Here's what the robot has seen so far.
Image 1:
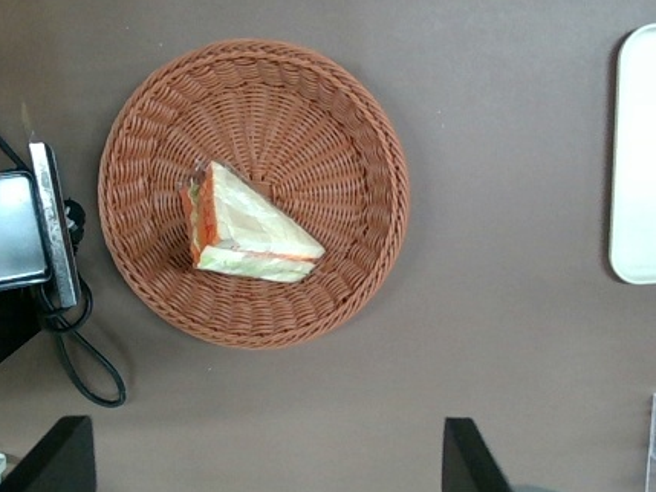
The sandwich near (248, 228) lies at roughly 515 mm from the camera.
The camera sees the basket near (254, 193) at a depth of 556 mm.
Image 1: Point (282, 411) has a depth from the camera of 663 mm.
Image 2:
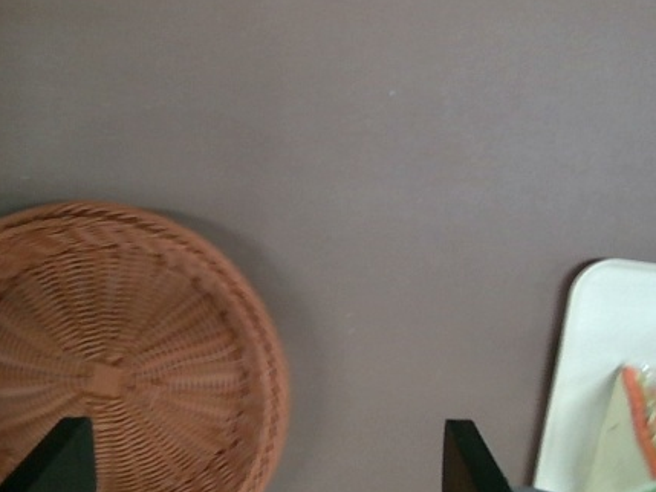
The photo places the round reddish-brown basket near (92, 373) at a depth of 472 mm.
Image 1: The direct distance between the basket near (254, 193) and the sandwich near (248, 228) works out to 53 mm.
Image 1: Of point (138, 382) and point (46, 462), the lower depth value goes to point (46, 462).
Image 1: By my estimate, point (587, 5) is 581 mm from the camera.
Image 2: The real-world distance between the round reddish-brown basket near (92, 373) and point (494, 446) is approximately 343 mm.
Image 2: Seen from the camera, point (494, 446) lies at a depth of 517 mm.
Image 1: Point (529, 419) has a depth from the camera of 676 mm.
